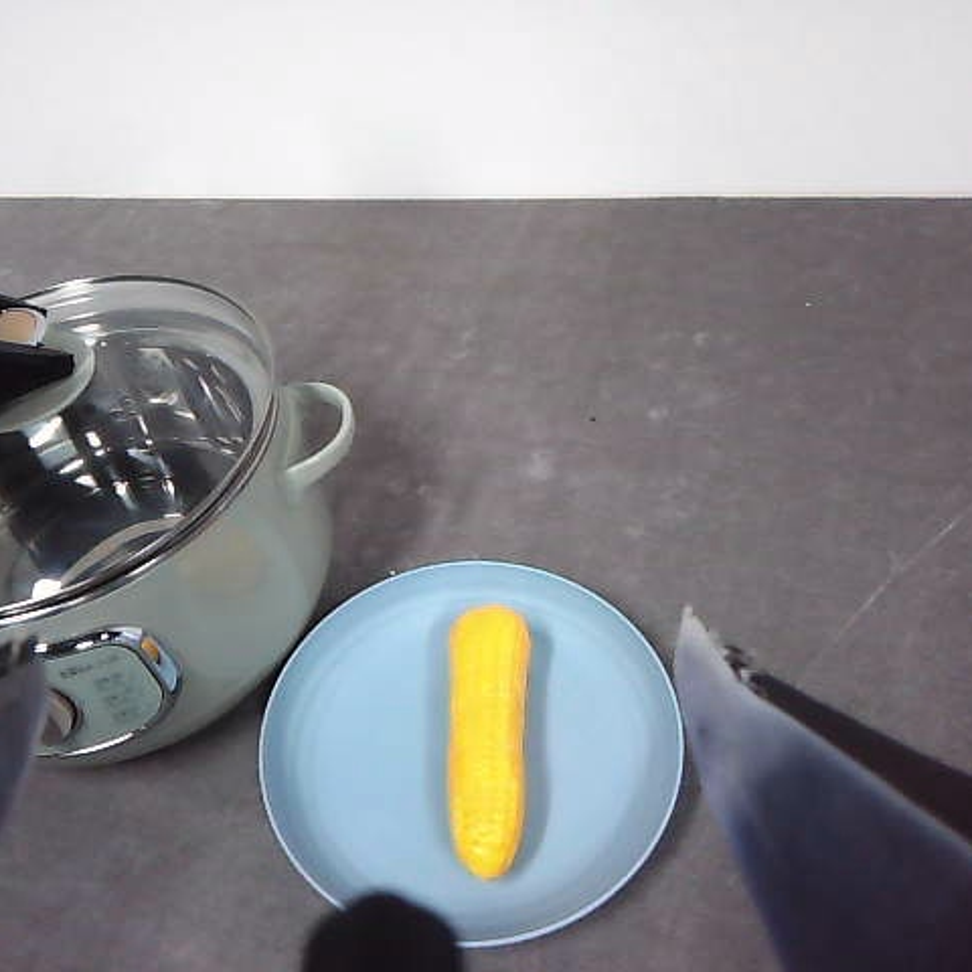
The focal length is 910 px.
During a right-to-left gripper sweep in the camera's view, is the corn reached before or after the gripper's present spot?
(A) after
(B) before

B

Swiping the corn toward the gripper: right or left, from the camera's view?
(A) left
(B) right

A

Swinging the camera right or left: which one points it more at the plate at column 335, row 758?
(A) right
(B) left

B

